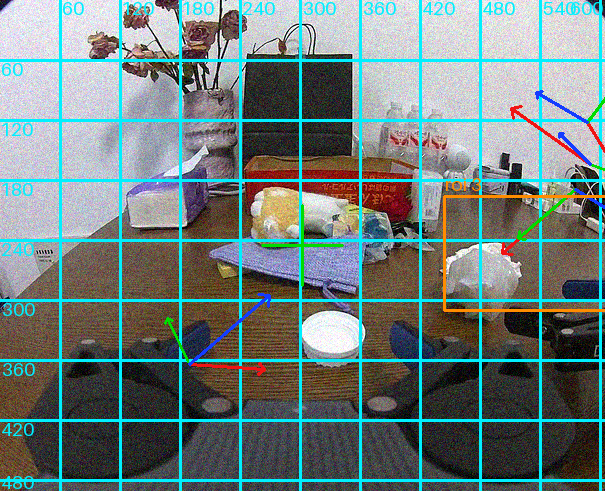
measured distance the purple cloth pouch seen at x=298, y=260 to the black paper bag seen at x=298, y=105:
0.464 metres
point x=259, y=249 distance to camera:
0.305 metres
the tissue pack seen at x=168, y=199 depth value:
0.365 metres
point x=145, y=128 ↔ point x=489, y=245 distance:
0.851 metres
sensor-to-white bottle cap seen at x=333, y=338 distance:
0.171 metres
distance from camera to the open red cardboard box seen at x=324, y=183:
0.420 metres
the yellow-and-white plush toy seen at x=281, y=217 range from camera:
0.292 metres
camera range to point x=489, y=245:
0.250 metres
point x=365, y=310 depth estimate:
0.219 metres
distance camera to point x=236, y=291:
0.245 metres
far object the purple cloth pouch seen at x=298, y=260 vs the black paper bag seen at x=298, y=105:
the black paper bag
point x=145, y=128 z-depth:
0.672 metres
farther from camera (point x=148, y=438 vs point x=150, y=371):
point x=150, y=371
